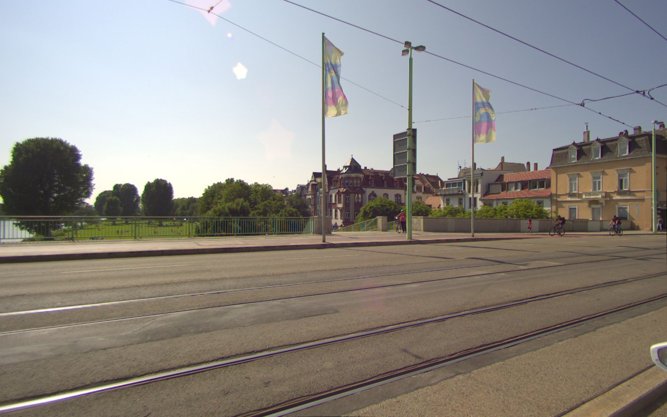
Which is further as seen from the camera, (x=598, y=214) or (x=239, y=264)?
(x=598, y=214)

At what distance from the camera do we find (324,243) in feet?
52.9

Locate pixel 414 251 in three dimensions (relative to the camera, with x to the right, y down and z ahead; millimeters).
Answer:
(3023, 1497, 13243)

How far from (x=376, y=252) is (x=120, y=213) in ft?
41.0

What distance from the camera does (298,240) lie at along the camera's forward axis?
16.1m

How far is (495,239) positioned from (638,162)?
31753 mm

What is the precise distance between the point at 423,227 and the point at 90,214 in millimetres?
20998

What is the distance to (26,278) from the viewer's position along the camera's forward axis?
7.27 metres

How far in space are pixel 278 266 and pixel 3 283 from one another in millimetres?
5611

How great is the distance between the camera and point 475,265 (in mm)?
9291

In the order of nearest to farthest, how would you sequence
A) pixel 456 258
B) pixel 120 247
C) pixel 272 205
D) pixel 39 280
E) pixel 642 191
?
pixel 39 280 → pixel 456 258 → pixel 120 247 → pixel 642 191 → pixel 272 205

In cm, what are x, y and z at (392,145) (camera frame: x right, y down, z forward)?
(348, -388, 2105)

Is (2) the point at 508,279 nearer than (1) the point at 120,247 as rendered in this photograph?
Yes

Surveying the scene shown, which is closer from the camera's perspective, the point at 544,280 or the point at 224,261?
the point at 544,280

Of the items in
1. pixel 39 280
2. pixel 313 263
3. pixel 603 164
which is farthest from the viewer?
pixel 603 164

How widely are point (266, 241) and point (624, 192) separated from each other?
145ft

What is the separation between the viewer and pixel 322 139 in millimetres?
16844

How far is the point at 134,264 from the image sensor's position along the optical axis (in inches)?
370

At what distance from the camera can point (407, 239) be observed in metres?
18.8

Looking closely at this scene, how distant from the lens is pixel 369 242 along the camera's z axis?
1749 cm

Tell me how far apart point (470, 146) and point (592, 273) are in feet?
50.6

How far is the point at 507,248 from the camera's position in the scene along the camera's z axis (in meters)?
14.5

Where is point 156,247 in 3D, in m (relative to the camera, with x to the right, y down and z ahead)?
(-6.60, 1.28, 12.59)
